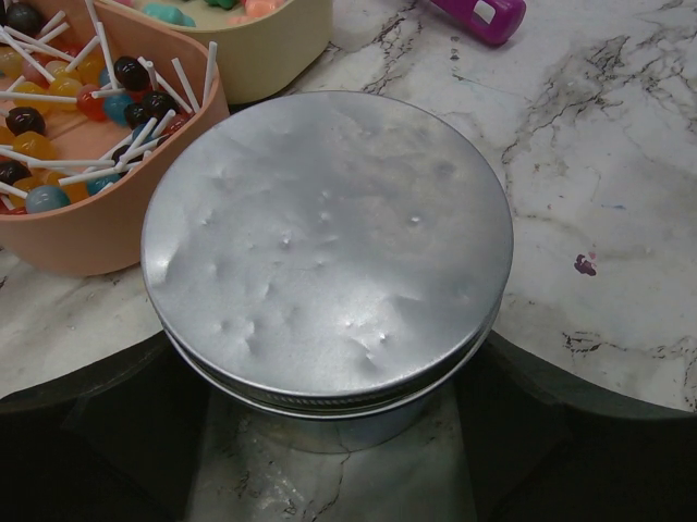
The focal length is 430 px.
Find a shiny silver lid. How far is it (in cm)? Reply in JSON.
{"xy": [328, 236], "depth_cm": 9.2}
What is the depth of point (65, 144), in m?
0.192
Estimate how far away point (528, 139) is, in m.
0.203
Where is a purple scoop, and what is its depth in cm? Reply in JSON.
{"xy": [497, 29], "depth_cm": 22.9}
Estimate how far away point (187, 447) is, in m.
0.117
